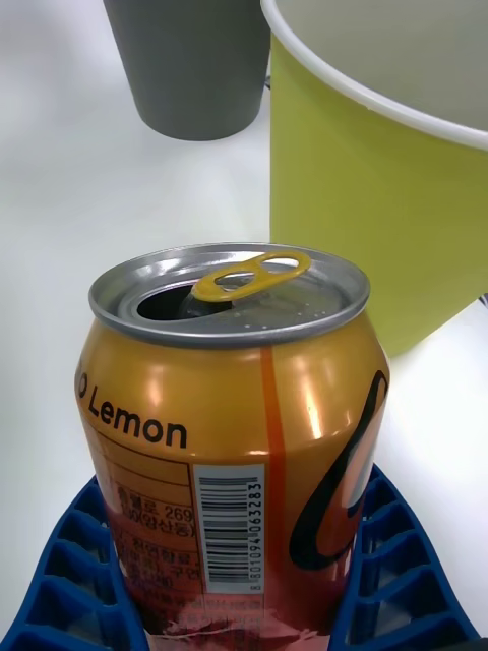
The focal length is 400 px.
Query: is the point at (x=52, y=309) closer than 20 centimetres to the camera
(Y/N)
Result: N
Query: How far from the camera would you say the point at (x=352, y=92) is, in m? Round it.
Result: 0.15 metres
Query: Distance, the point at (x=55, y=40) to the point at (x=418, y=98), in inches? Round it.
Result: 22 inches
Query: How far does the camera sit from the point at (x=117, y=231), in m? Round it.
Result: 0.42 metres
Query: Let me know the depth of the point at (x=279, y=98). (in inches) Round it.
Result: 8 inches
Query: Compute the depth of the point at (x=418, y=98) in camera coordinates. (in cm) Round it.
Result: 30 centimetres
